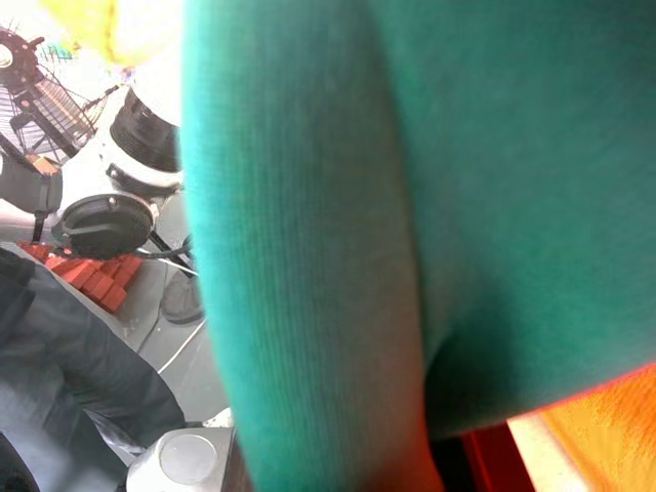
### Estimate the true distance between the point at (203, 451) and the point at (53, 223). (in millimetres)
242 mm

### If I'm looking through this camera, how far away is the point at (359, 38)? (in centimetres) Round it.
5 cm

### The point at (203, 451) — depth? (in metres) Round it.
0.38 m

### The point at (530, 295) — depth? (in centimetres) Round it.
6 cm

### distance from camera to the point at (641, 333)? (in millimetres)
60 mm

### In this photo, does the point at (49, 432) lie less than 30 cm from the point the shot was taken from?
nope

